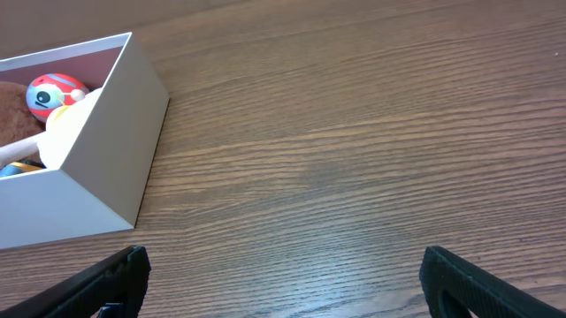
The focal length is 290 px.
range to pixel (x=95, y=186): 8 in
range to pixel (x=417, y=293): 7 in
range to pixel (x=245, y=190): 10 in
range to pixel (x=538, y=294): 7 in
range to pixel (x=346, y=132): 11 in
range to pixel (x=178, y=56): 18 in
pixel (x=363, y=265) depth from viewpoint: 8 in
